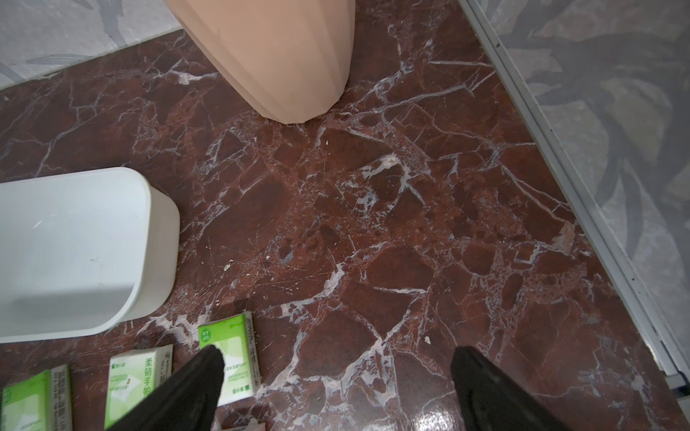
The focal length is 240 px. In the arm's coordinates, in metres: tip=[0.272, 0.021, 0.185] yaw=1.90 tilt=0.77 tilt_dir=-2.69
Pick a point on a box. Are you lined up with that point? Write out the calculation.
Box: pixel (228, 334)
Where the gripper would land, going straight down: (357, 317)
Gap right in the picture ~ -0.132 m
Gap up in the picture ~ -0.016 m
Picture right, in the arm's axes = (cos(yaw), sin(yaw)) = (cos(1.90), sin(1.90)) = (-0.323, 0.946)
Picture up, in the arm's axes = (-sin(yaw), cos(yaw)) = (-0.946, -0.323)
Move = gap right * picture right + gap up * picture up = -0.132 * (-0.323, 0.946) + (-0.016) * (-0.946, -0.323) = (0.058, -0.120) m
Goal = tip + move = (0.272, 0.021) + (0.058, -0.120) = (0.330, -0.099) m
Length of the move = sqrt(0.058**2 + (-0.120)**2) = 0.133 m
Lined up (within 0.02 m)? 0.133 >= 0.02, so no
